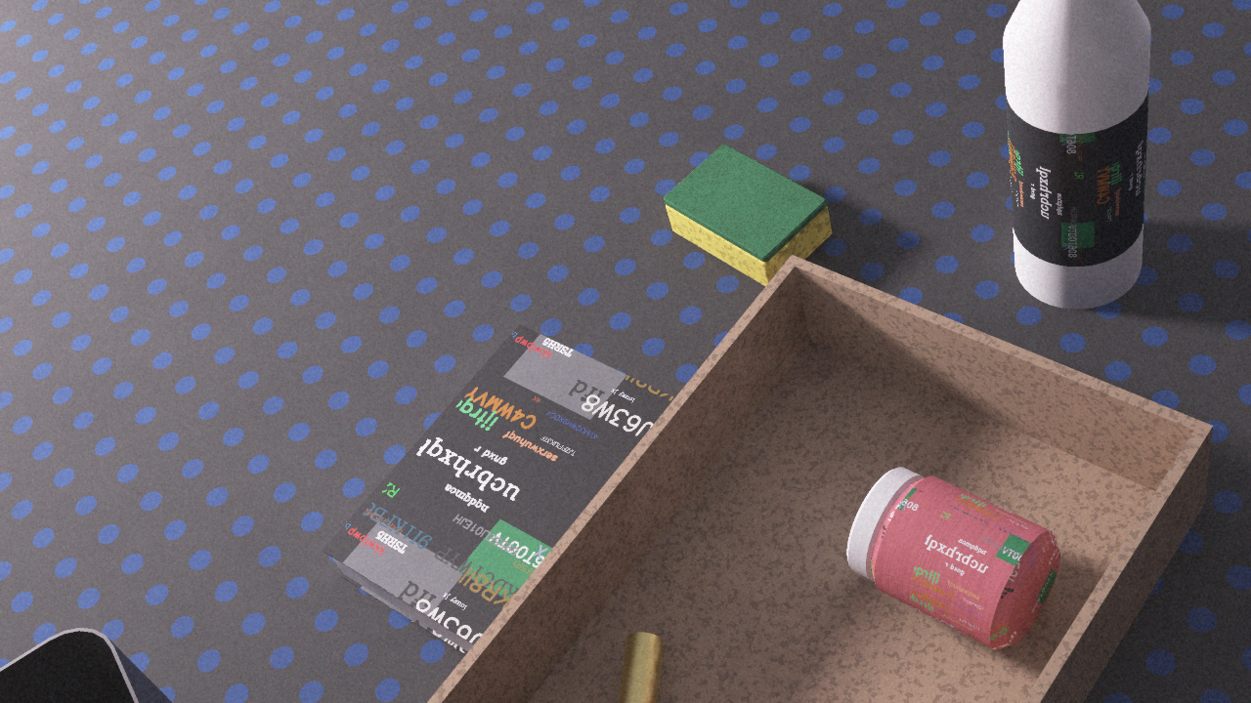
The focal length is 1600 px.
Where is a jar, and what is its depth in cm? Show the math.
Location: (954, 557)
Edge pixels: (859, 508), (1044, 601)
Apparent span = sqrt((1044 - 859)^2 + (601 - 508)^2) = 207 px
True span ≈ 10.6 cm
Depth = focal length * true span / apparent span = 1600 * 10.6 / 207 = 81.9 cm
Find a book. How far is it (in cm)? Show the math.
Location: (494, 485)
Edge pixels: (390, 606), (592, 358)
Apparent span = sqrt((592 - 390)^2 + (606 - 358)^2) = 320 px
True span ≈ 19.4 cm
Depth = focal length * true span / apparent span = 1600 * 19.4 / 320 = 97.0 cm
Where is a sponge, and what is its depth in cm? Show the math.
Location: (747, 214)
Edge pixels: (686, 177), (811, 252)
Apparent span = sqrt((811 - 686)^2 + (252 - 177)^2) = 146 px
True span ≈ 10.0 cm
Depth = focal length * true span / apparent span = 1600 * 10.0 / 146 = 109.6 cm
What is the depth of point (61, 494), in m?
1.065
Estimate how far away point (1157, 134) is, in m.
1.046
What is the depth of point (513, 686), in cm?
87.1
